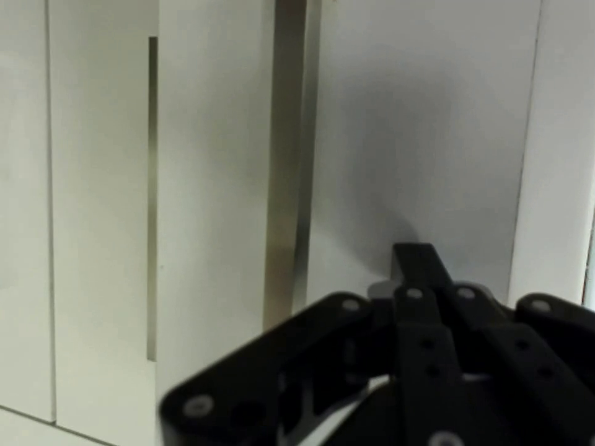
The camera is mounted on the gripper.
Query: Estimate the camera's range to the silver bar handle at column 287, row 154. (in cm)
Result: 18 centimetres
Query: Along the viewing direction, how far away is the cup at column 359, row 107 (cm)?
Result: I don't see the cup anywhere in the frame.
